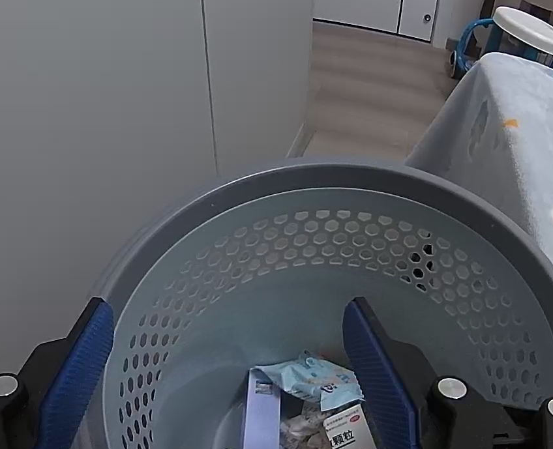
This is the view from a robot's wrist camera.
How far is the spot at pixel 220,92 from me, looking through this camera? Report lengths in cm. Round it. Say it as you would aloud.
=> Forty-seven centimetres
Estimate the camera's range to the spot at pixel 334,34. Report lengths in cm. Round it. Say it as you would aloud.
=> One hundred sixty-four centimetres
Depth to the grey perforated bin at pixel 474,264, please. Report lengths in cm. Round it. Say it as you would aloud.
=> Twenty-four centimetres
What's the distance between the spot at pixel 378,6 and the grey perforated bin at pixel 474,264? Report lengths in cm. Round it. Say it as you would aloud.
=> One hundred seventy centimetres
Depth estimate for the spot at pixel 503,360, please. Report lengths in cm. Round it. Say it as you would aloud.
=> Twenty-two centimetres
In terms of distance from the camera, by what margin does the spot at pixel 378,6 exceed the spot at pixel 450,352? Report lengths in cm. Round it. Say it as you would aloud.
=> One hundred thirty centimetres
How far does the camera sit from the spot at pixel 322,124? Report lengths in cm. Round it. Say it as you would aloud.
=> One hundred thirteen centimetres
